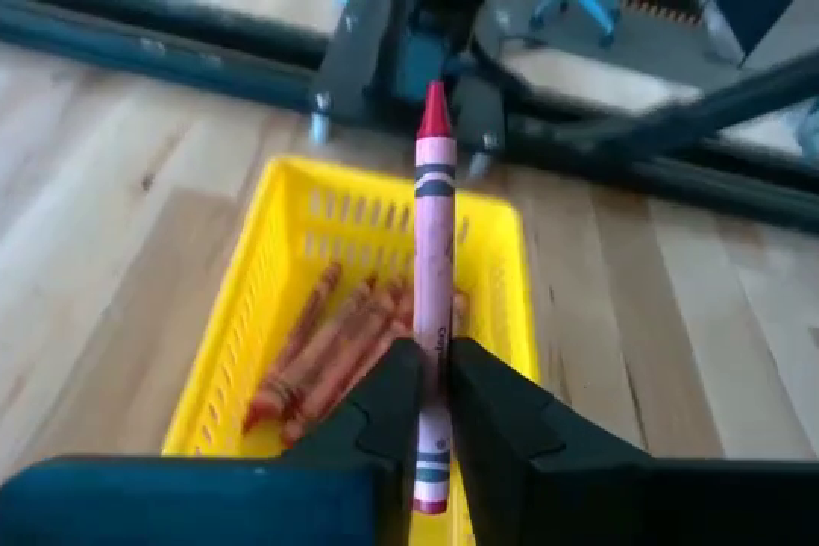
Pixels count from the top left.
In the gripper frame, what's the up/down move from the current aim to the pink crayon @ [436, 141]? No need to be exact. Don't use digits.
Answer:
two inches up
